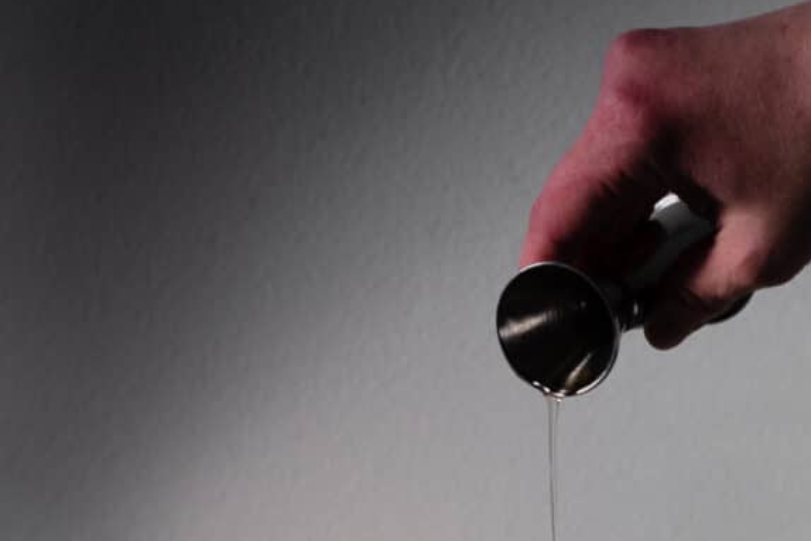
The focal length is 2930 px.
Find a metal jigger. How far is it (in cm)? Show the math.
Position in the image: (588, 307)
Edges: (510, 365), (708, 219)
Span in pixels = sqrt((708 - 510)**2 + (365 - 219)**2) = 246 px
True span ~ 7.2 cm
Depth = focal length * true span / span in pixels = 2930 * 7.2 / 246 = 85.8 cm
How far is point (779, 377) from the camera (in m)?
1.020
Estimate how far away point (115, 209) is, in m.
1.014
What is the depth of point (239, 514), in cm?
105.5
